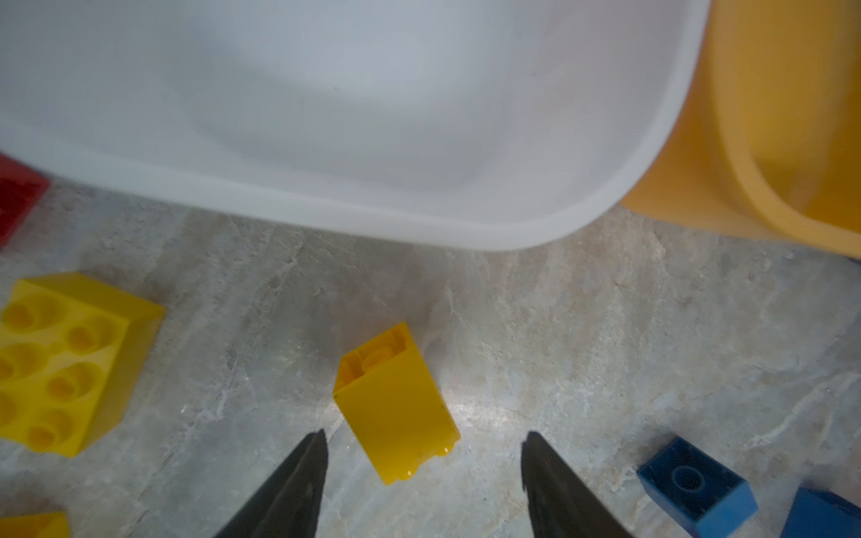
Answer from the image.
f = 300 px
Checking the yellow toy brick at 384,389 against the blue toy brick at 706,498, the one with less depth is the yellow toy brick.
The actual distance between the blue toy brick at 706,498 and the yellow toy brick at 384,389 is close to 0.17 metres.
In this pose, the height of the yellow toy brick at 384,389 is 0.03 metres.
